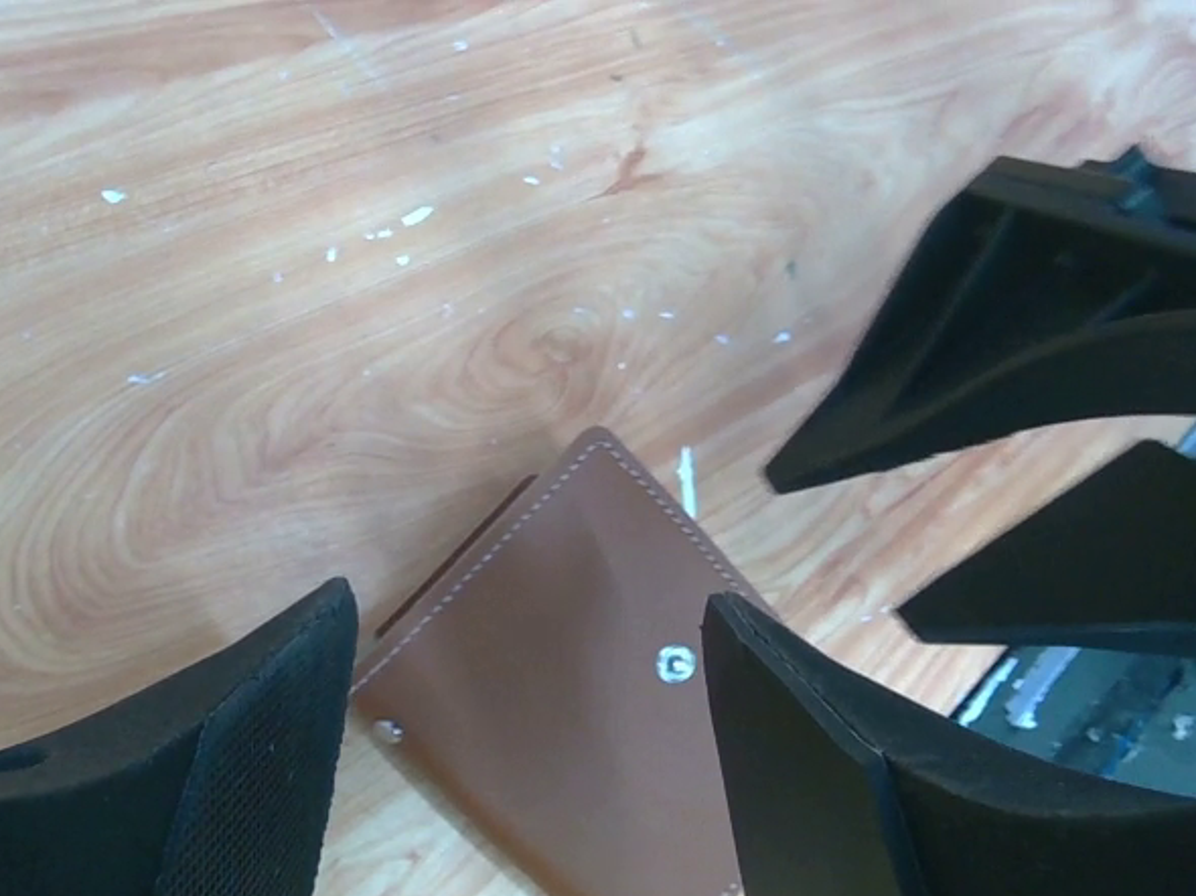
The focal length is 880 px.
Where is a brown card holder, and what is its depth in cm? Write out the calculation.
Location: (528, 686)
Edges: (487, 836), (738, 577)
Size in pixels = √((738 − 487)² + (836 − 577)²) = 361 px
Actual size ≈ 8.0 cm
Distance from the camera = focal length × actual size ÷ size in pixels = 880 × 8.0 ÷ 361 = 19.5 cm
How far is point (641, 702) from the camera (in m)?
0.194
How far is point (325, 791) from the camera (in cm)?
12.7
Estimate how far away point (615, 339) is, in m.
0.245
